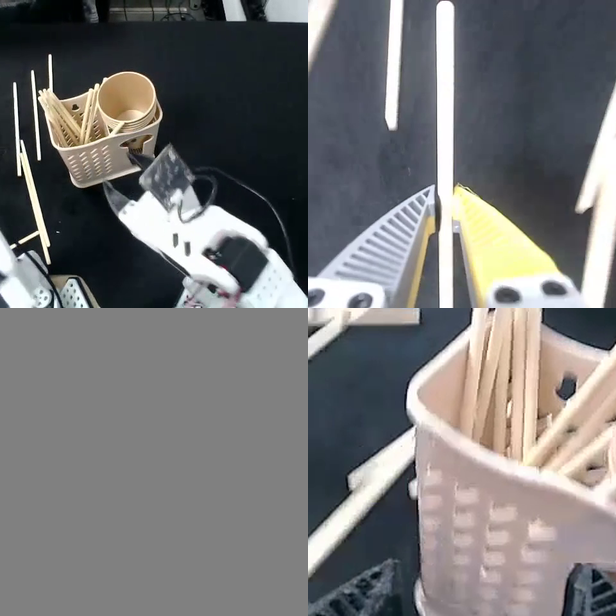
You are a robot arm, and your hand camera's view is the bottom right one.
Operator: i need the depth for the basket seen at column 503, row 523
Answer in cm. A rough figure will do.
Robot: 20 centimeters
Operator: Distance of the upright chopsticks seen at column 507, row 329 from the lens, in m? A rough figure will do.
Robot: 0.22 meters
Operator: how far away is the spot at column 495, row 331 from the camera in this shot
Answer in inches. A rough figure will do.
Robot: 9 inches
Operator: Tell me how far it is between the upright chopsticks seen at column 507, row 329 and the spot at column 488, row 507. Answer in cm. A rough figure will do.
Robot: 7 centimeters
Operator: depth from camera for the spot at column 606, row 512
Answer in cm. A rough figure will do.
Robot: 16 centimeters
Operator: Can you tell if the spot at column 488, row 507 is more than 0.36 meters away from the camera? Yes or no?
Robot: No
